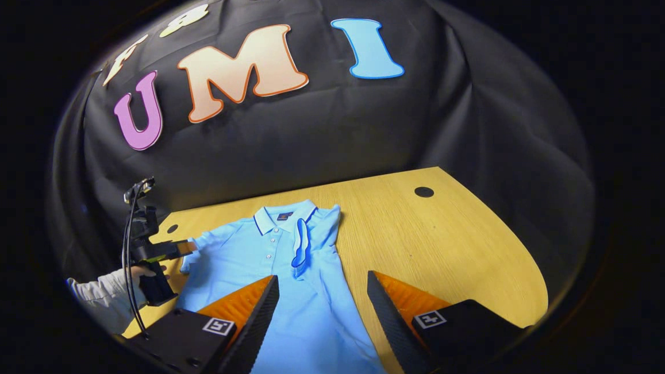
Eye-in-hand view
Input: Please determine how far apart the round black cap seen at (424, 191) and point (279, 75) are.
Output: 53.1 centimeters
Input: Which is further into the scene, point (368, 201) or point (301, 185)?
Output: point (301, 185)
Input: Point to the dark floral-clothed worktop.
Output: no dark floral-clothed worktop in this image
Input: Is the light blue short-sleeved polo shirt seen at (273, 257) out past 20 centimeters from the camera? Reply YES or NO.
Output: YES
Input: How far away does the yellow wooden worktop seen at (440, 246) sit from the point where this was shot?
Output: 29.8 centimeters
